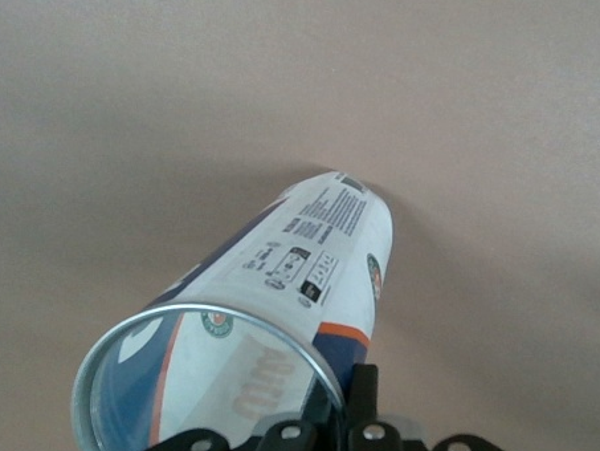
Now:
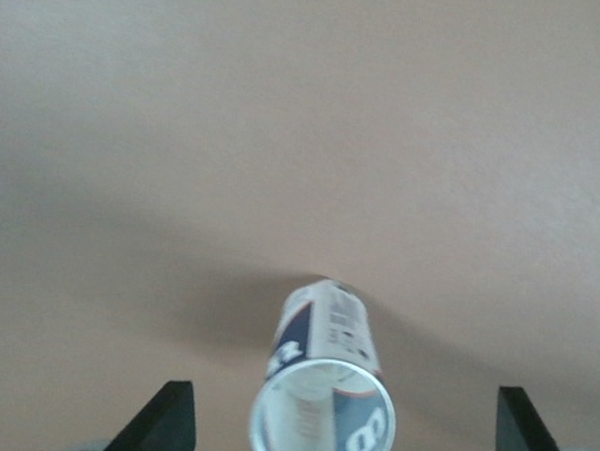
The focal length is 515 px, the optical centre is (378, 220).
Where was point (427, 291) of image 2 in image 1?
[481, 190]
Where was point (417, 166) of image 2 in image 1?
[466, 2]
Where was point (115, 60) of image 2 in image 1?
out of view
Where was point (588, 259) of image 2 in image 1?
out of view
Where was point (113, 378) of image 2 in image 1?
[71, 303]
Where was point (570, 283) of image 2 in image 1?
out of view
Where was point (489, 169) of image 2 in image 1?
[577, 3]
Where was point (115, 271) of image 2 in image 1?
[62, 163]
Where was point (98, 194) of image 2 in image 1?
[31, 58]
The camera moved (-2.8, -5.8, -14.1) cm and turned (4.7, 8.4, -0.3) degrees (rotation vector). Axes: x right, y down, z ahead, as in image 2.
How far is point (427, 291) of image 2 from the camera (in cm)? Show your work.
In image 1: (481, 190)
Lens distortion: small
With the camera's turn undone = (481, 190) rotated by (-4.7, -8.4, 0.3) degrees = (404, 233)
Shift in y = 233 - 291 = -58 px
Pixels from centre = 233 - 220 = 13 px
Depth = (focal length * move down - pixels from centre * move ahead) / shift = (515 * (-5.8) - 13 * (-14.1)) / (-58) = (-2987 - (-183.3)) / (-58) = -2803.7 / (-58) = 48.3 cm
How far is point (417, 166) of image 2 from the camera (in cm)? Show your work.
In image 1: (466, 2)
Lens distortion: small
With the camera's turn undone = (466, 2) rotated by (-4.7, -8.4, 0.3) degrees = (389, 53)
Shift in y = 53 - 166 = -113 px
Pixels from centre = 53 - 220 = -167 px
Depth = (focal length * move down - pixels from centre * move ahead) / shift = (515 * (-5.8) - (-167) * (-14.1)) / (-113) = (-2987 - 2354.7) / (-113) = -5341.7 / (-113) = 47.3 cm
